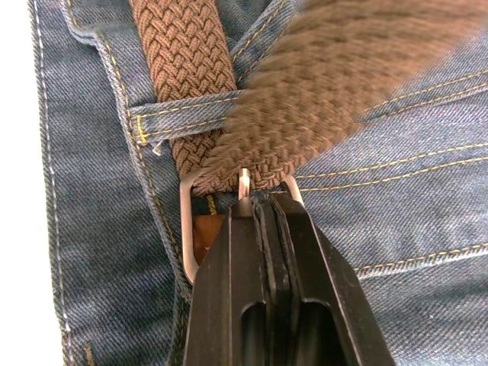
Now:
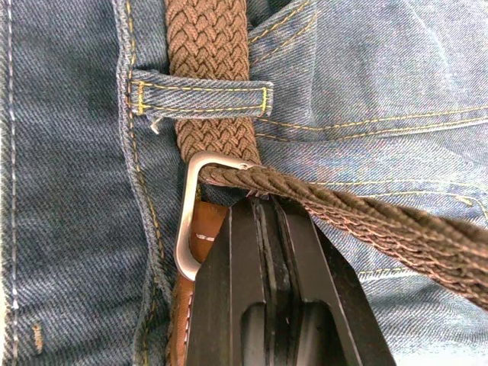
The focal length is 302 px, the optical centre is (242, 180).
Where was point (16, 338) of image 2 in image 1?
[72, 359]
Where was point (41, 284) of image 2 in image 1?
[84, 307]
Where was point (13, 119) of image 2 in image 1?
[52, 173]
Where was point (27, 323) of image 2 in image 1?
[79, 344]
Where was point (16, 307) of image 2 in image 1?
[68, 330]
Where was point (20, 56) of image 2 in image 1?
[54, 123]
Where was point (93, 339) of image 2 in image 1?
[135, 356]
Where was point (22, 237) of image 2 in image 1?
[66, 268]
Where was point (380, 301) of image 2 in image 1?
[449, 294]
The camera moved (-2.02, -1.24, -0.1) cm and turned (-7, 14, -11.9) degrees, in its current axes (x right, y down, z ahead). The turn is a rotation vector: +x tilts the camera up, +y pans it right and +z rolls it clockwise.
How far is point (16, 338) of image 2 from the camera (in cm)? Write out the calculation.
In image 1: (72, 359)
Lens distortion: small
Without the rotation = (72, 359) rotated by (7, -14, 11.9) degrees = (-65, 292)
Shift in x = -65 - 16 = -81 px
Pixels from centre = -65 - 242 = -307 px
Depth = (focal length × move right - pixels from centre × move ahead) / shift = (302 × (-2.02) - (-307) × (-0.1)) / (-81) = (-610.04 - 30.7) / (-81) = -640.74 / (-81) = 7.9 cm
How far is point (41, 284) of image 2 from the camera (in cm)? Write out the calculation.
In image 1: (84, 307)
Lens distortion: small
Without the rotation = (84, 307) rotated by (7, -14, 11.9) degrees = (-41, 237)
Shift in x = -41 - 41 = -82 px
Pixels from centre = -41 - 242 = -283 px
Depth = (focal length × move right - pixels from centre × move ahead) / shift = (302 × (-2.02) - (-283) × (-0.1)) / (-82) = (-610.04 - 28.3) / (-82) = -638.34 / (-82) = 7.8 cm
